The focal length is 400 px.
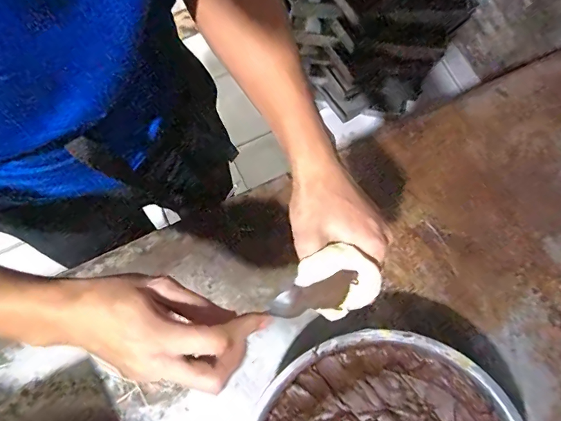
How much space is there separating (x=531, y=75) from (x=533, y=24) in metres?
0.589

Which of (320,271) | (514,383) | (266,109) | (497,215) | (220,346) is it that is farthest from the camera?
(497,215)

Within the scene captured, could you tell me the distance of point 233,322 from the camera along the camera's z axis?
0.311 metres

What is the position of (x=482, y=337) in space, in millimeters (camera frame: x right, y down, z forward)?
(319, 200, 630)

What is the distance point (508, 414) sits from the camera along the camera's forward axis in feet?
1.590

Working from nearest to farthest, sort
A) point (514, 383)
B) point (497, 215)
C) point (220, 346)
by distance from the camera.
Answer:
point (220, 346) → point (514, 383) → point (497, 215)

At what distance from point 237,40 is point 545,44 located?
1229 mm

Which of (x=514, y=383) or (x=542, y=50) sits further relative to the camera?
(x=542, y=50)

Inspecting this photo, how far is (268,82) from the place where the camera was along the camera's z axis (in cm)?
35.1

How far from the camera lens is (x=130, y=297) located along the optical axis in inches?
12.37

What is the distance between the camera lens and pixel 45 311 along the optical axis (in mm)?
323

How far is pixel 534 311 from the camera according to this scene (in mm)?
647

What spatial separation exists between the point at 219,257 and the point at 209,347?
1.280 ft

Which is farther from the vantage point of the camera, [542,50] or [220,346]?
[542,50]

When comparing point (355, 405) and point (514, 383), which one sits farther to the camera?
point (514, 383)

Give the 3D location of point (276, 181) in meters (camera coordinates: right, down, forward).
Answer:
(-0.006, -0.050, 0.698)

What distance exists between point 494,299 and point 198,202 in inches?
20.24

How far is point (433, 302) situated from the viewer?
64.3 centimetres

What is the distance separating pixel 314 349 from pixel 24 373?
459 mm

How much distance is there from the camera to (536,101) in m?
0.754

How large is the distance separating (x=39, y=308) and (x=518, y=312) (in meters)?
0.664

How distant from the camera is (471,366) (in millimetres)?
493

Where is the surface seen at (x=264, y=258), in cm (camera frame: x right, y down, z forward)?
(-2.7, 8.1, 68.2)
